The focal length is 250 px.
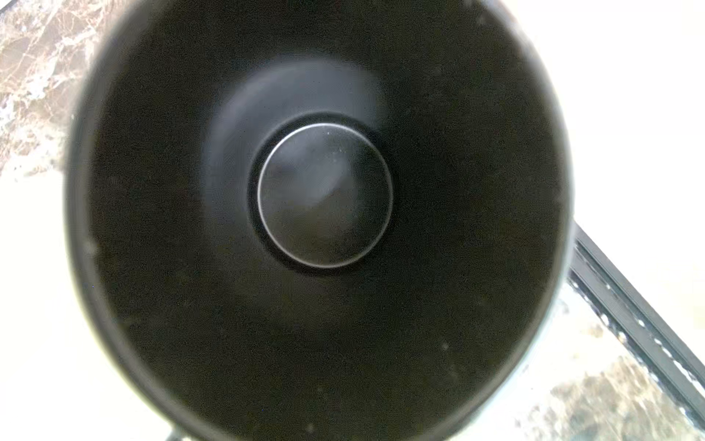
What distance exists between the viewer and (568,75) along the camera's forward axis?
178 mm

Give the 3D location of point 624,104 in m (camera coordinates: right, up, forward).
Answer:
(0.194, 0.076, 0.175)

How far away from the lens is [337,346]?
3.46 inches

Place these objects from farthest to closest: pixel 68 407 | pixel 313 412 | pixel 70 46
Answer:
pixel 70 46 > pixel 68 407 > pixel 313 412

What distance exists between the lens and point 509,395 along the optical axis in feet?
0.535

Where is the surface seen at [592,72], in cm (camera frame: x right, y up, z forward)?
(17.3, 9.8, 17.8)

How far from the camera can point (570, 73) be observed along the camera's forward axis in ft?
0.583

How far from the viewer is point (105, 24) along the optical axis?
0.185m

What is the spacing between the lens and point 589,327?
0.548 feet

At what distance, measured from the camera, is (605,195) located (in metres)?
0.177

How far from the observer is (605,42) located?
0.180 metres

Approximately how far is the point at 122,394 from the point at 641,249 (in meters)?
0.366

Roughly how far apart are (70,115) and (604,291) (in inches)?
15.70

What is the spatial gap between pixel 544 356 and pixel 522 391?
0.087 ft

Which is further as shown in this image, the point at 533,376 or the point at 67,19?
the point at 67,19

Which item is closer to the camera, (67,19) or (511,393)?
(511,393)

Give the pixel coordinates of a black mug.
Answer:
(324, 195)

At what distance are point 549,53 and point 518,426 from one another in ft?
0.799
